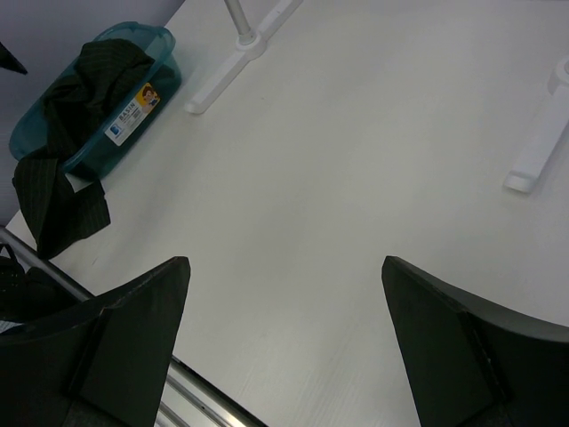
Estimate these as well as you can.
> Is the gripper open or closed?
The gripper is open, with a wide gap between its two fingers.
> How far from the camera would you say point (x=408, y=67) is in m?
0.546
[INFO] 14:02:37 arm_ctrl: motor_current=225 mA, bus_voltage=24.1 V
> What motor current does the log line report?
The log line reports a motor current of 225 mA.
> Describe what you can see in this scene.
A gripper with two dark fingers is held over a plain, pale surface. At the upper left is a teal plastic bin with a sticker on its side and dark striped fabric hanging out over its edge. White bar-shaped feet stand at the top and right, and a metal rail crosses the lower left.
